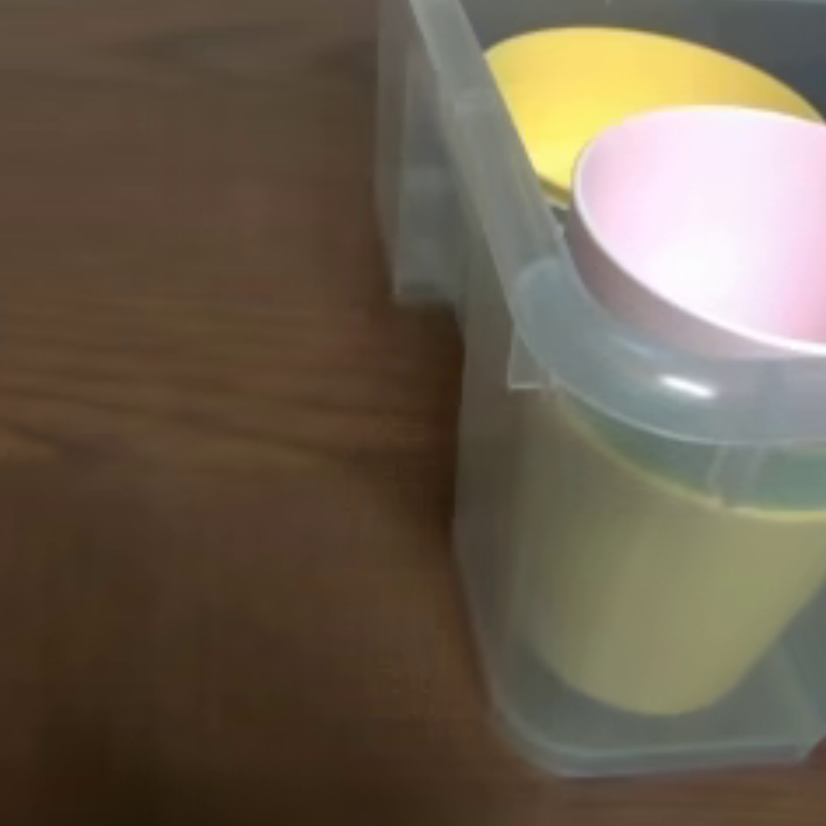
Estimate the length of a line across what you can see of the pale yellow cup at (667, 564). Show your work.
Real size ~ 5.9 cm
Edge pixels: (516, 541), (817, 588)
Size in the image = sqrt((817 - 516)**2 + (588 - 541)**2) = 305 px
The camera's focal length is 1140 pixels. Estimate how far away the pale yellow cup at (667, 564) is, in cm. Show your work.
Distance from the camera = focal length * real size / size in the image = 1140 * 5.9 / 305 = 22.1 cm
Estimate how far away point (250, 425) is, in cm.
33.9
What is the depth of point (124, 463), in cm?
32.3
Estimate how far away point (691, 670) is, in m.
0.23
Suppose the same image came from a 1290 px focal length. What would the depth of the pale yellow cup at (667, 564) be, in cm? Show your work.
Distance from the camera = focal length * real size / size in the image = 1290 * 5.9 / 305 = 25.0 cm
